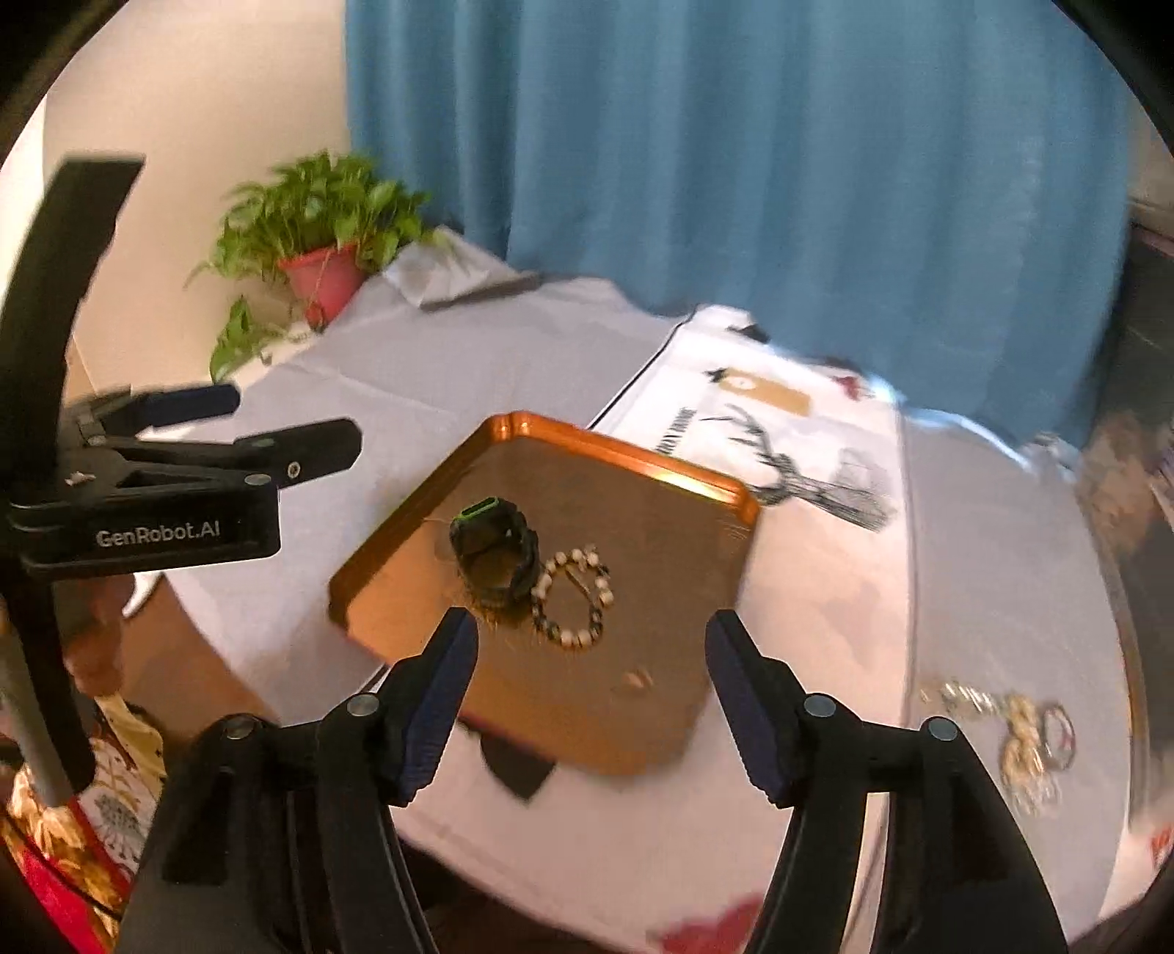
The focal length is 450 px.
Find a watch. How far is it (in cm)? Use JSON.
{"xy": [491, 525], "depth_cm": 30.3}
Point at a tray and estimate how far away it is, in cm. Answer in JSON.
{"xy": [617, 707], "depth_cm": 24.1}
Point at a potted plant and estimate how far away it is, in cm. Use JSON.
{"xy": [315, 230], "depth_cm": 50.6}
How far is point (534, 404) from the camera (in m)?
0.459
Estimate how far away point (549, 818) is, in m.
0.192
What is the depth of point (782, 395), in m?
0.492
